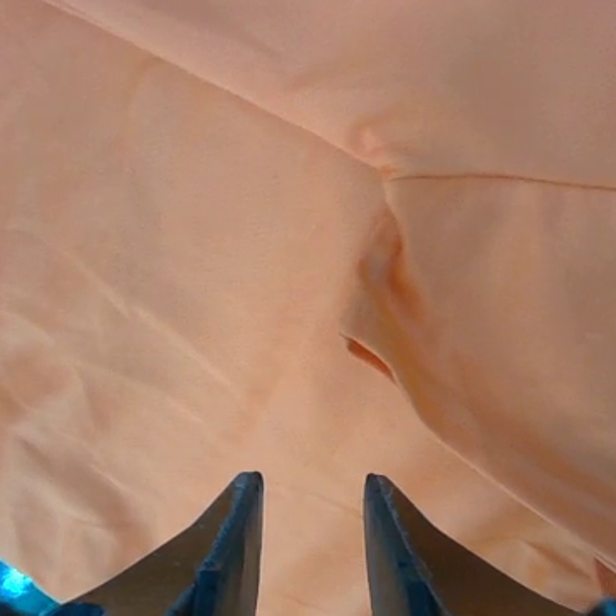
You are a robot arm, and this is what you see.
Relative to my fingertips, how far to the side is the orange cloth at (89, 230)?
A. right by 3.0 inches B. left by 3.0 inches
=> B
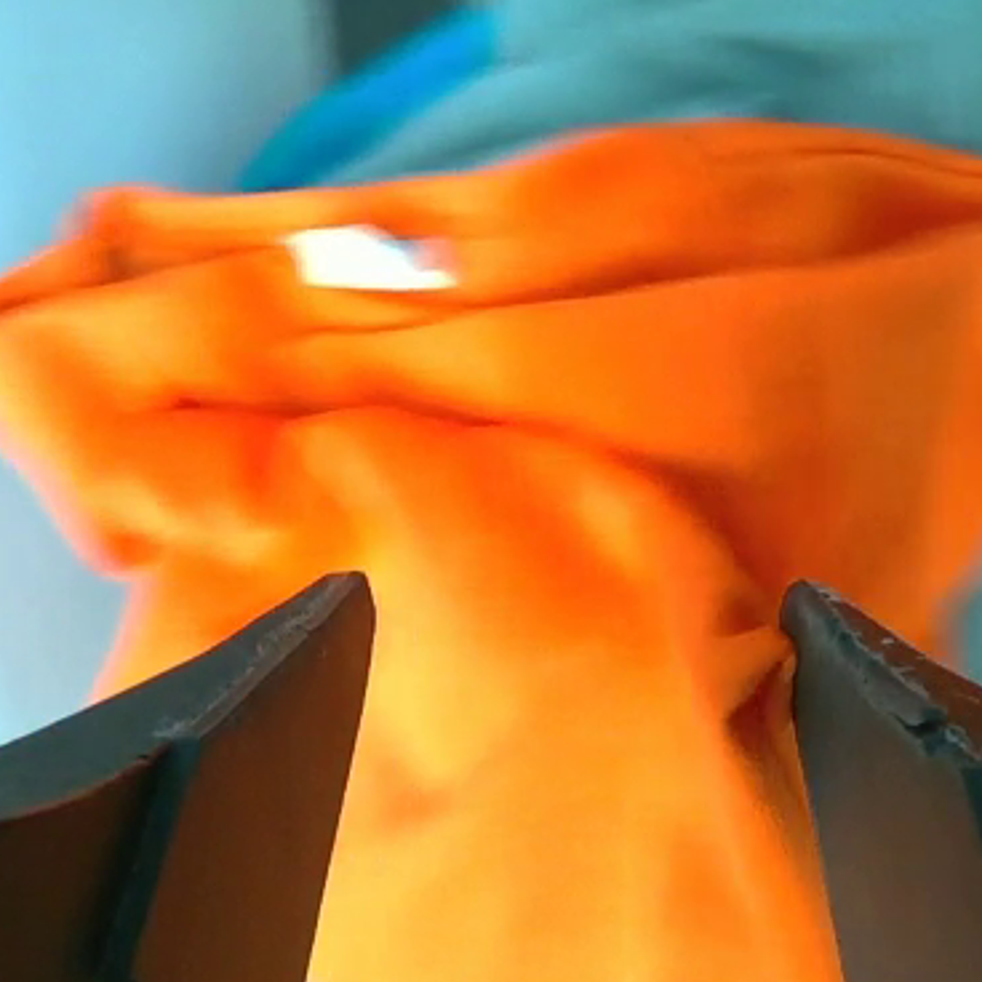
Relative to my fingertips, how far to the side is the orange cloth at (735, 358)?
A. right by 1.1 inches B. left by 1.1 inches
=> A
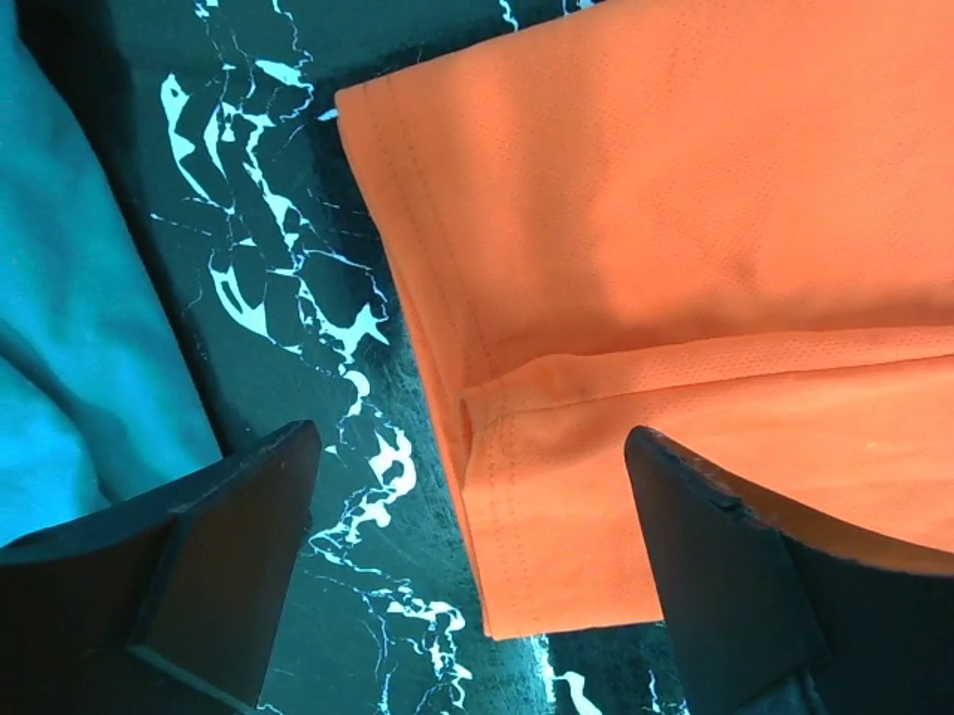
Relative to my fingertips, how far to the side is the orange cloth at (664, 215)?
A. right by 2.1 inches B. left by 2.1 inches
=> A
